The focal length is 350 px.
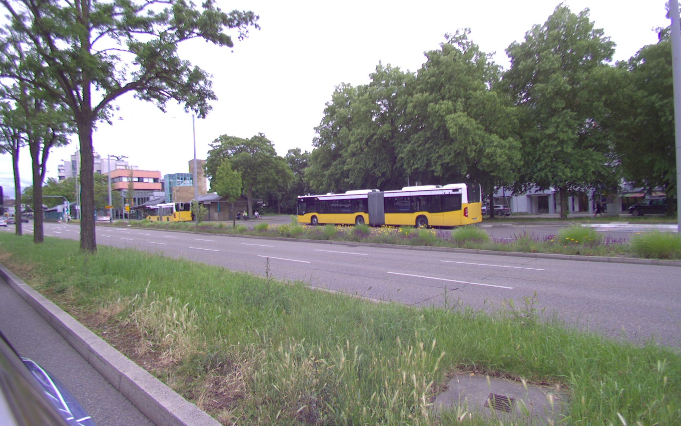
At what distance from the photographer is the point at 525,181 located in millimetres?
28167

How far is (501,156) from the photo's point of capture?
23869 millimetres

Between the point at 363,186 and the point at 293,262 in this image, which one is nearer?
the point at 293,262

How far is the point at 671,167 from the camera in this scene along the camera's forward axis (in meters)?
24.6

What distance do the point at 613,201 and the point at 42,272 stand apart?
41.6m

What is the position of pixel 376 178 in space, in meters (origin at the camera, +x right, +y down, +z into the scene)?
(4.04, -3.16, 34.53)

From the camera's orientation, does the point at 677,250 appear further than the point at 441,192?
No

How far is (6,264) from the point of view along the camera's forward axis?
1073 cm

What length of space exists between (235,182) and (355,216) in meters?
10.3

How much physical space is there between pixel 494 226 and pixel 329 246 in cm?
1296

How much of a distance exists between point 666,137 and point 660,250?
21.1 meters

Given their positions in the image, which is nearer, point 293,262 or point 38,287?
point 38,287

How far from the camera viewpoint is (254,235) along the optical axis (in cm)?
2474

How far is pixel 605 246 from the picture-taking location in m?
11.5

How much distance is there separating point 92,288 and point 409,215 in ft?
73.3

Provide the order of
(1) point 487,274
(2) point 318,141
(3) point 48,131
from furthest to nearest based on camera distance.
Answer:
(2) point 318,141, (3) point 48,131, (1) point 487,274

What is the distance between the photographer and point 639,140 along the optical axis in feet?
84.5

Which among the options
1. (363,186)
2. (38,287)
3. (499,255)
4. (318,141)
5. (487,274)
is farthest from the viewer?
(318,141)

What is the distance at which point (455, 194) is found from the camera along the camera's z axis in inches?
929

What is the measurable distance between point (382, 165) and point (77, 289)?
2806 centimetres

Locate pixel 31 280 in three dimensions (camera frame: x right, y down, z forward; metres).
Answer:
(-6.89, 1.50, 8.02)

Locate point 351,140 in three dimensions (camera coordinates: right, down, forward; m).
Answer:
(1.46, -6.28, 31.89)

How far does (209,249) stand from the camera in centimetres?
1717
